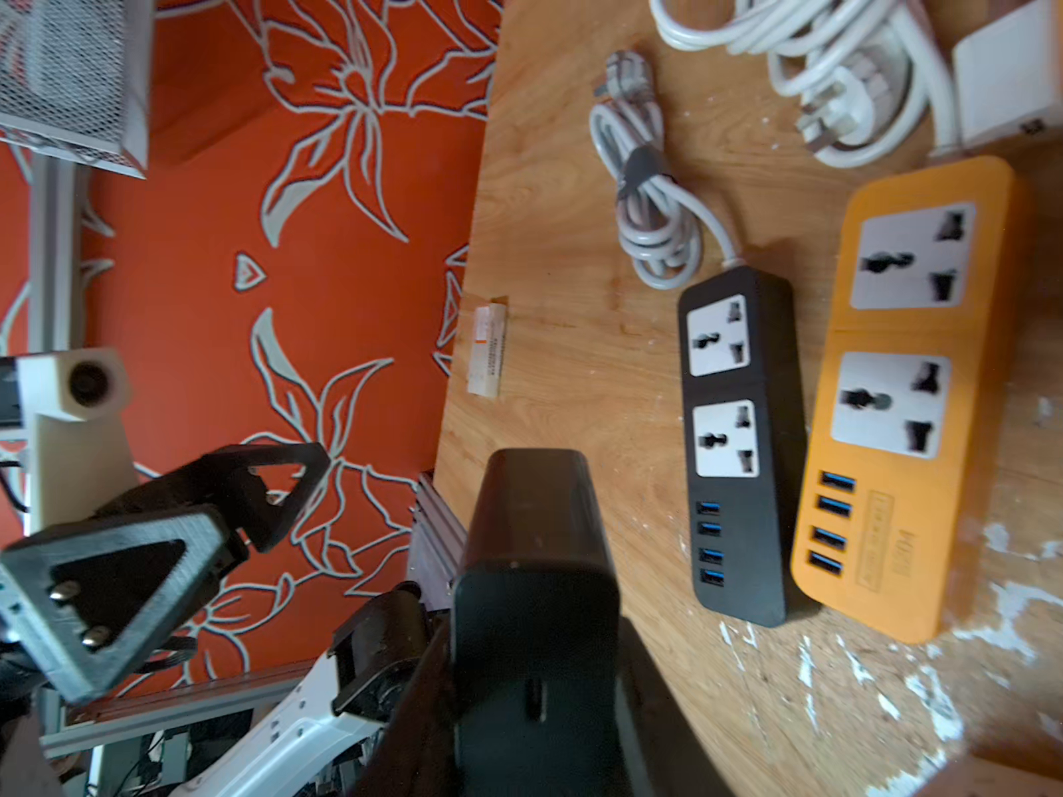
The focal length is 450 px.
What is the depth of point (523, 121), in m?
0.51
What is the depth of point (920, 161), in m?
0.19
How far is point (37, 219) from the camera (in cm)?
42.9
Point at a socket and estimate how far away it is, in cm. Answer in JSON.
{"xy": [735, 442], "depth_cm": 21.8}
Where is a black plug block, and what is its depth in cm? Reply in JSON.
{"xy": [536, 552], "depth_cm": 7.2}
